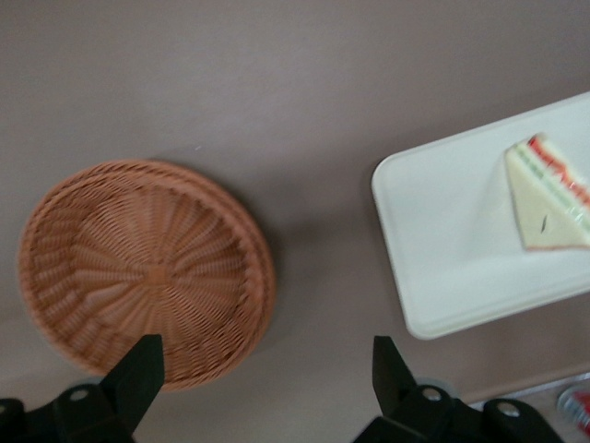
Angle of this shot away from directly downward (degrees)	15
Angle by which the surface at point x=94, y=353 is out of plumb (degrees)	30
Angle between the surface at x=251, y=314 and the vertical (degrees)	35
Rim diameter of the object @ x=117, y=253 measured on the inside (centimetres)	27
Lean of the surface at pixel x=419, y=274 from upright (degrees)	89
